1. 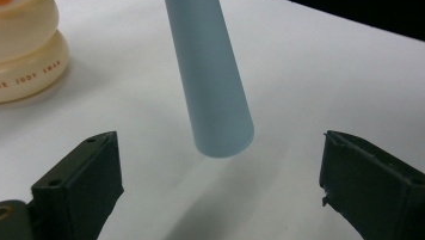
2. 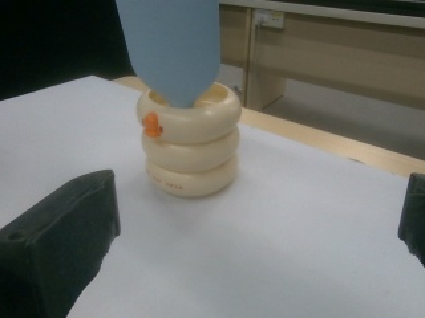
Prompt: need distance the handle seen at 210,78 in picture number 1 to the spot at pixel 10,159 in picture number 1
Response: 14.3cm

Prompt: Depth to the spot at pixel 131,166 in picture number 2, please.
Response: 35.7cm

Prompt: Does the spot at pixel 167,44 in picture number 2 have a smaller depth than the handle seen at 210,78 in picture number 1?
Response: no

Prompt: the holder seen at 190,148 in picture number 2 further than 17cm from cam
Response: yes

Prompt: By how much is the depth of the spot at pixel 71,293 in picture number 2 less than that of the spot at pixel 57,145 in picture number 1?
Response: 10.6cm

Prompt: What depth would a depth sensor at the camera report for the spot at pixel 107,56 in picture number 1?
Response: 25.7cm

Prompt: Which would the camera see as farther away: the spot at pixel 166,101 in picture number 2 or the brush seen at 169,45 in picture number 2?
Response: the spot at pixel 166,101 in picture number 2

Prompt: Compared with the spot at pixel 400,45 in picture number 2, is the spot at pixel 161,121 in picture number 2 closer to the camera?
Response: yes

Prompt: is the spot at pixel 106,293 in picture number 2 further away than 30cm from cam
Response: no

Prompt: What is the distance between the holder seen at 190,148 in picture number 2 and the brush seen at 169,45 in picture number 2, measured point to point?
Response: 9.5cm

